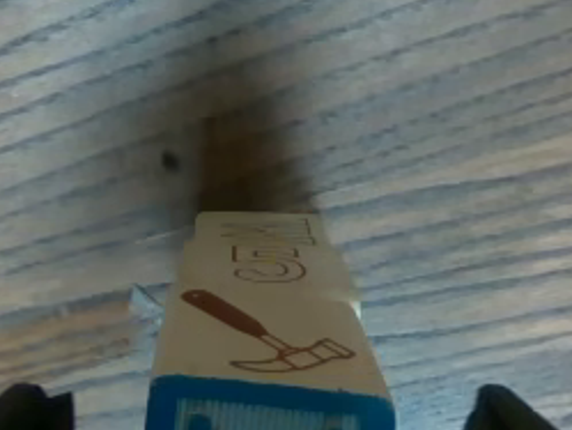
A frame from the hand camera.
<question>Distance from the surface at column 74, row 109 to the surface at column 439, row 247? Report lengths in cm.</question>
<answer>9.3 centimeters.</answer>
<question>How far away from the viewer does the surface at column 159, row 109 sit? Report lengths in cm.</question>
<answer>17.1 centimeters.</answer>
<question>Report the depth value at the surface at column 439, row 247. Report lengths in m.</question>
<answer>0.185 meters.</answer>
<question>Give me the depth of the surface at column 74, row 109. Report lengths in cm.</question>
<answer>17.0 centimeters.</answer>
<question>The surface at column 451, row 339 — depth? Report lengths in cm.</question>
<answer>19.2 centimeters.</answer>
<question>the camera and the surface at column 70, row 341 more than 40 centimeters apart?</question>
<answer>No.</answer>
